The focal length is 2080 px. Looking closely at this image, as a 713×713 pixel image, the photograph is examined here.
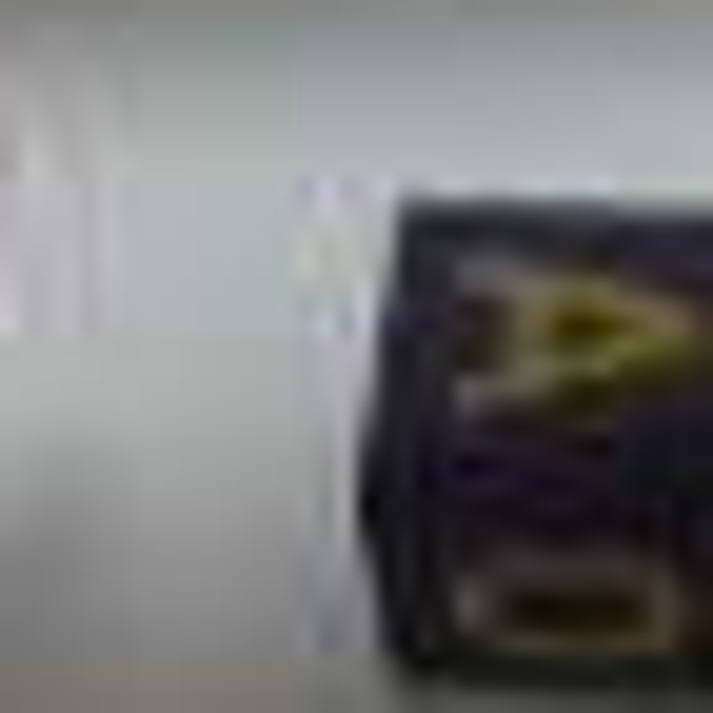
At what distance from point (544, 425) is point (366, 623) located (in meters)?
0.04

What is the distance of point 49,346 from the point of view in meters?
0.23

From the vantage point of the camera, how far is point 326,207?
239mm

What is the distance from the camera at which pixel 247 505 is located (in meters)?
0.22

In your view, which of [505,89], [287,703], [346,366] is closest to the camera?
[287,703]

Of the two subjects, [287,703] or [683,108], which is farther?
[683,108]

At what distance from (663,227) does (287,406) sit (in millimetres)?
53

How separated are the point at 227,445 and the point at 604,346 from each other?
54 millimetres

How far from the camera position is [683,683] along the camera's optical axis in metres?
0.20

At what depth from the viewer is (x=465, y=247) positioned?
0.625ft

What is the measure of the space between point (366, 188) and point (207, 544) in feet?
0.16

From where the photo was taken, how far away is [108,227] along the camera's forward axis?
24.1 cm

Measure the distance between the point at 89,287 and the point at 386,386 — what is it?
0.06 m

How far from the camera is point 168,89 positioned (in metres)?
0.25

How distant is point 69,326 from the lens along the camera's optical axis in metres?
0.23

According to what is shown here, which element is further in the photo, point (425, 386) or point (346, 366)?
point (346, 366)

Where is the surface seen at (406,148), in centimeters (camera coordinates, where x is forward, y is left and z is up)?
(24.3, -0.6, 2.4)

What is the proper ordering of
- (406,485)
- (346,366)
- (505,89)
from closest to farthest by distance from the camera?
(406,485)
(346,366)
(505,89)

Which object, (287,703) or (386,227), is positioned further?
(386,227)

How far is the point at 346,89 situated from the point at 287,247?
2.4 cm

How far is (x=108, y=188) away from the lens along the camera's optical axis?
0.24 metres

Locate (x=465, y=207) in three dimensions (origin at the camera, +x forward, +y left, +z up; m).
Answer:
(0.193, -0.010, 0.014)

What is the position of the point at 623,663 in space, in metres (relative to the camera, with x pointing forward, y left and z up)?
(0.194, -0.025, -0.028)
